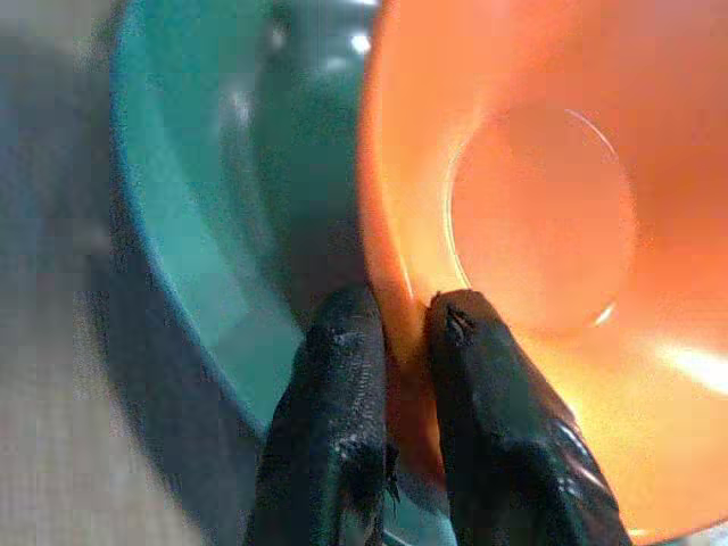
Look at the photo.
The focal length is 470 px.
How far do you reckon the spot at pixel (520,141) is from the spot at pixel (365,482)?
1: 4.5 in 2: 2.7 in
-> 1
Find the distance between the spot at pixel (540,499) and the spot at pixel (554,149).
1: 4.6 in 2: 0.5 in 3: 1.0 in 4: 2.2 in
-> 1
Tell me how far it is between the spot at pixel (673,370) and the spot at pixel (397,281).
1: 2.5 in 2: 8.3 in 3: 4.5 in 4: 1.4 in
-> 3
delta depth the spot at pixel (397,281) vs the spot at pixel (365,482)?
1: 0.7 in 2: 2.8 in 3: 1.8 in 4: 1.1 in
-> 4
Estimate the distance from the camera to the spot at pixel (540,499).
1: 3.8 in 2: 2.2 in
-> 2
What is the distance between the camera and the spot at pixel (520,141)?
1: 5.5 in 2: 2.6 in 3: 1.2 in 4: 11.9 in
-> 1
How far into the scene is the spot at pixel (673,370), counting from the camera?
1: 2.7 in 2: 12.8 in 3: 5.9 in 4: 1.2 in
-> 3
